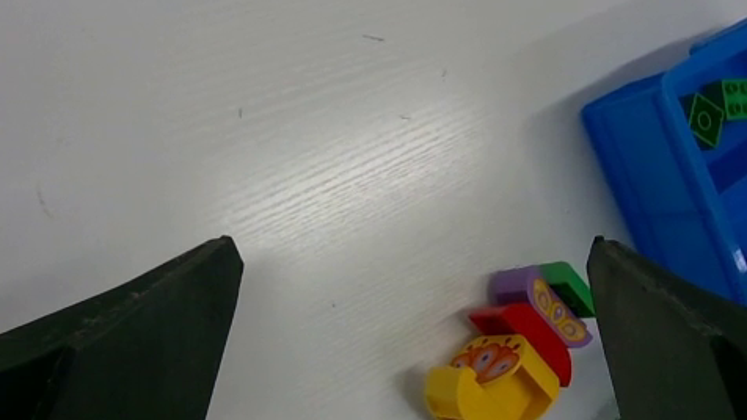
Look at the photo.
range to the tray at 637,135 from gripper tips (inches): 11.2
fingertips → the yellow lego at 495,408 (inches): 8.2
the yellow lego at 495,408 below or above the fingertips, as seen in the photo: below
